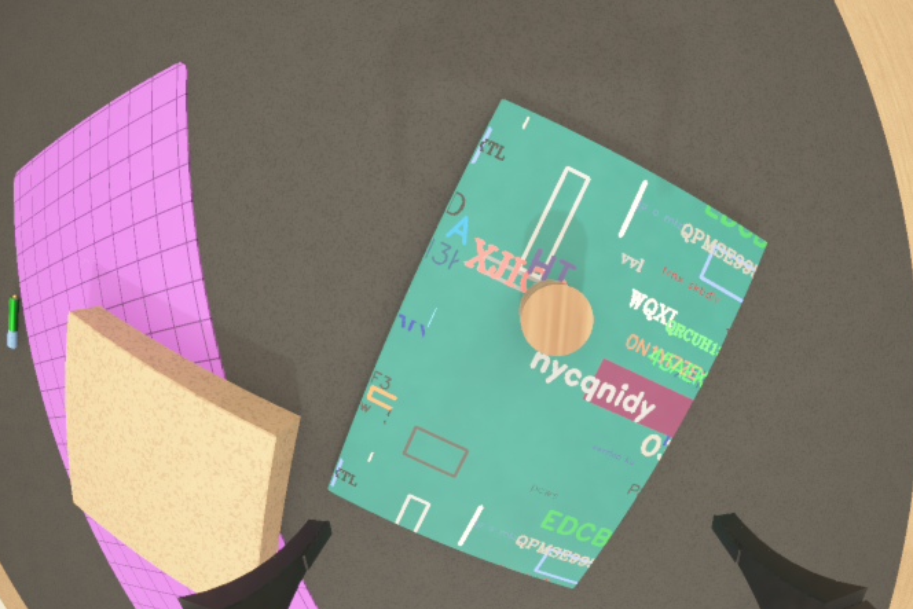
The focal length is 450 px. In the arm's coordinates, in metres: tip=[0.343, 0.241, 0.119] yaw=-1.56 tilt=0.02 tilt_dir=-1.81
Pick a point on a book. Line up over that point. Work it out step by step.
Book: pixel (514, 411)
Where the gripper would land: (515, 413)
Offset right in the image ≈ -0.001 m
Offset up in the image ≈ 0.001 m
Image right, in the arm's axes = (cos(yaw), sin(yaw)) = (cos(-1.56), sin(-1.56)) = (0.011, -1.000)
Image up, in the arm's axes = (-sin(yaw), cos(yaw)) = (1.000, 0.011)
Move = offset right × image right + offset up × image up = -0.001 × (0.011, -1.000) + 0.001 × (1.000, 0.011) = (0.001, 0.001) m
Goal = tip + move = (0.343, 0.241) + (0.001, 0.001) = (0.344, 0.242) m
Length of the move = √(0.001² + 0.001²) = 0.001 m
Lined up already (within 0.02 m)? 0.001 < 0.02, so yes
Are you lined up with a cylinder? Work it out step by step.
Cylinder: pixel (556, 318)
Where the gripper would land: (515, 413)
Offset right in the image ≈ 0.016 m
Offset up in the image ≈ 0.050 m
Image right, in the arm's axes = (cos(yaw), sin(yaw)) = (cos(-1.56), sin(-1.56)) = (0.011, -1.000)
Image up, in the arm's axes = (-sin(yaw), cos(yaw)) = (1.000, 0.011)
Move = offset right × image right + offset up × image up = 0.016 × (0.011, -1.000) + 0.050 × (1.000, 0.011) = (0.050, -0.015) m
Goal = tip + move = (0.343, 0.241) + (0.050, -0.015) = (0.393, 0.226) m
Length of the move = √(0.050² + (-0.015)²) = 0.052 m
Lined up (within 0.02 m)? 0.052 ≥ 0.02, so no
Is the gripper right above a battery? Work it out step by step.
Battery: pixel (13, 320)
Where the gripper would land: (515, 413)
Offset right in the image ≈ -0.411 m
Offset up in the image ≈ 0.041 m
Image right, in the arm's axes = (cos(yaw), sin(yaw)) = (cos(-1.56), sin(-1.56)) = (0.011, -1.000)
Image up, in the arm's axes = (-sin(yaw), cos(yaw)) = (1.000, 0.011)
Move = offset right × image right + offset up × image up = -0.411 × (0.011, -1.000) + 0.041 × (1.000, 0.011) = (0.036, 0.411) m
Goal = tip + move = (0.343, 0.241) + (0.036, 0.411) = (0.379, 0.652) m
Length of the move = √(0.036² + 0.411²) = 0.413 m
Lined up (within 0.02 m)? 0.413 ≥ 0.02, so no
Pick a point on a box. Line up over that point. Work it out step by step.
Box: pixel (172, 454)
Where the gripper would land: (515, 413)
Offset right in the image ≈ -0.189 m
Offset up in the image ≈ -0.027 m
Image right, in the arm's axes = (cos(yaw), sin(yaw)) = (cos(-1.56), sin(-1.56)) = (0.011, -1.000)
Image up, in the arm's axes = (-sin(yaw), cos(yaw)) = (1.000, 0.011)
Move = offset right × image right + offset up × image up = -0.189 × (0.011, -1.000) + (-0.027) × (1.000, 0.011) = (-0.029, 0.189) m
Goal = tip + move = (0.343, 0.241) + (-0.029, 0.189) = (0.314, 0.430) m
Length of the move = √((-0.029)² + 0.189²) = 0.191 m
Lined up already (within 0.02 m)? 0.191 ≥ 0.02, so no
